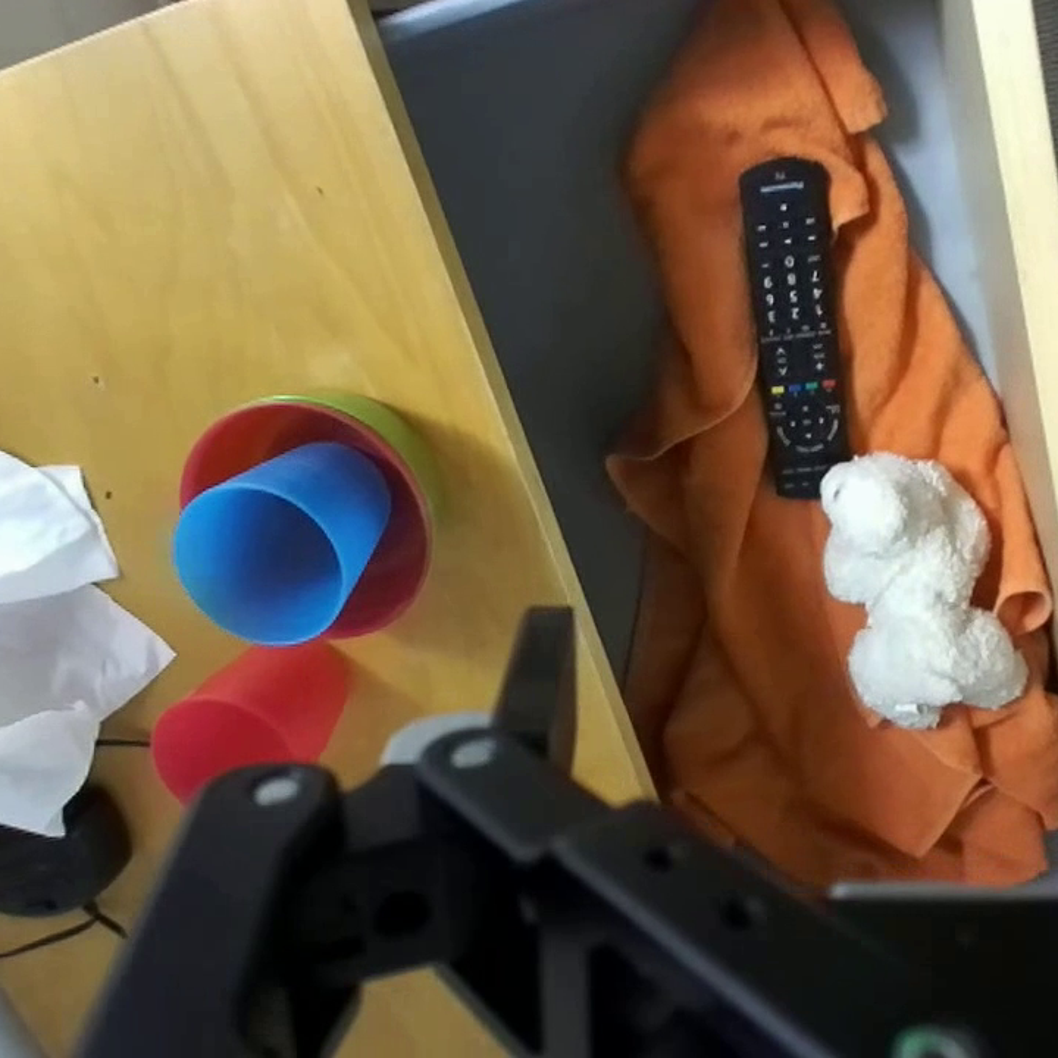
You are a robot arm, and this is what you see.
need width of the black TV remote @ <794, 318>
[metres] The black TV remote @ <794, 318>: about 0.050 metres.
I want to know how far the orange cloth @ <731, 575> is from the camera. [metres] Depth: 0.733 metres.
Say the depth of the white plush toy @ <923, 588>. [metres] Its depth is about 0.647 metres.
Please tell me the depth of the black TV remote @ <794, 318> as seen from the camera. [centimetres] The camera is 66.1 centimetres from the black TV remote @ <794, 318>.
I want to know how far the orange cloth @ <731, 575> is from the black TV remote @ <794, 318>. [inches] About 7.1 inches apart.
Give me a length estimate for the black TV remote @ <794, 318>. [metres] close to 0.211 metres
